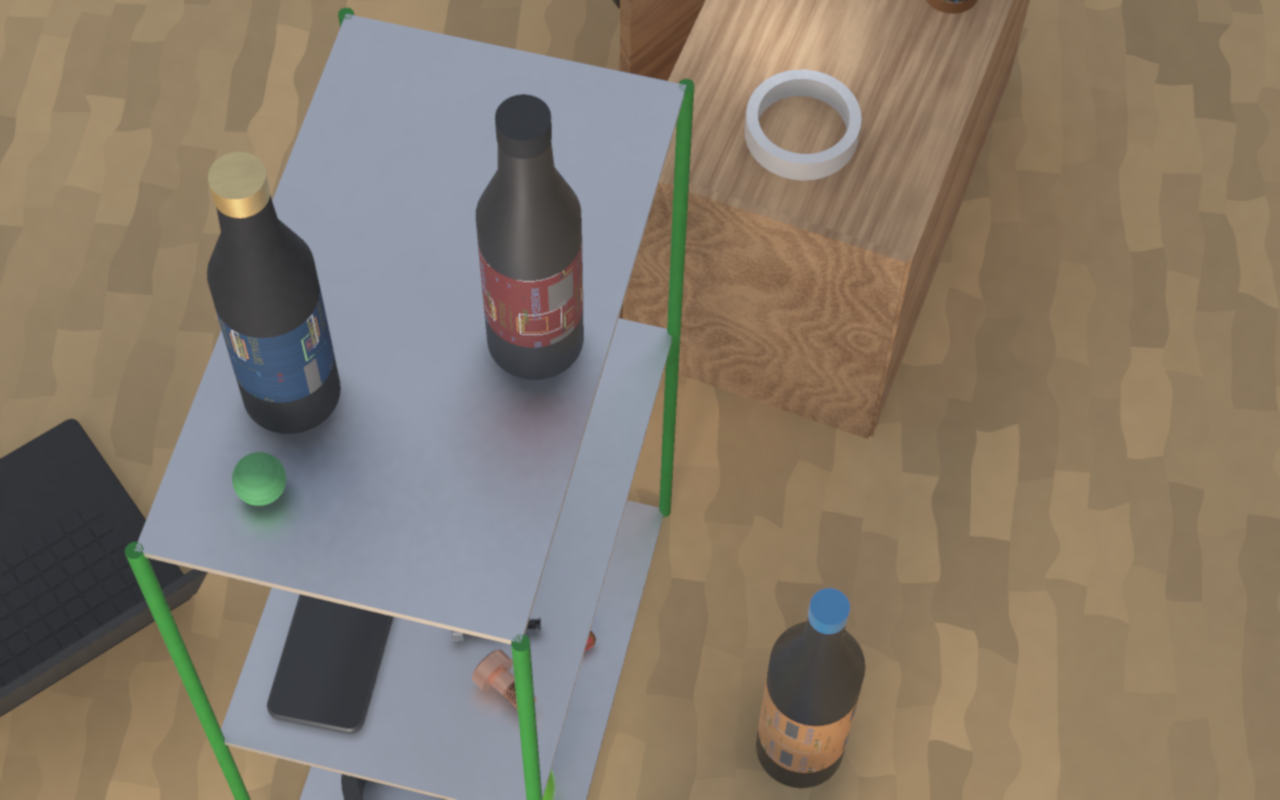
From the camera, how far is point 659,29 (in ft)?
7.106

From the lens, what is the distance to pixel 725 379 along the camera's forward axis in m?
2.101

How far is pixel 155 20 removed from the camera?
7.604 ft

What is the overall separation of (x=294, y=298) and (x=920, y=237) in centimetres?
73.0

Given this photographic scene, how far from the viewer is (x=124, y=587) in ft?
6.565

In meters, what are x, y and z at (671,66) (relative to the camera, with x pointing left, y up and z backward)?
(-0.031, 0.330, -2.239)

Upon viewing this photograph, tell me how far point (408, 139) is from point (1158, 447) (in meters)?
0.913

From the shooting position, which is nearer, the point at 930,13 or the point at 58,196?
the point at 930,13

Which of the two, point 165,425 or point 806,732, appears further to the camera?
point 165,425

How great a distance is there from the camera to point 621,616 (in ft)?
6.566

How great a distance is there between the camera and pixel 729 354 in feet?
6.754

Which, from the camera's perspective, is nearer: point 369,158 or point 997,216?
point 369,158

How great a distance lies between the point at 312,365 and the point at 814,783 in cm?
78.4

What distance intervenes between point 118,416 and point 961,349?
2.594 ft

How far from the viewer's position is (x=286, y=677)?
5.318 feet

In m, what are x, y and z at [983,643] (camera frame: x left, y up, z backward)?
(-0.303, -0.215, -1.999)

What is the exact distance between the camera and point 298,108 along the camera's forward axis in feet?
7.438

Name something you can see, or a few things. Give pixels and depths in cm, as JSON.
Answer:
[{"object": "bolt", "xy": [496, 675], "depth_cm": 160.8}, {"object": "bottle", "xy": [810, 695], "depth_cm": 176.1}]
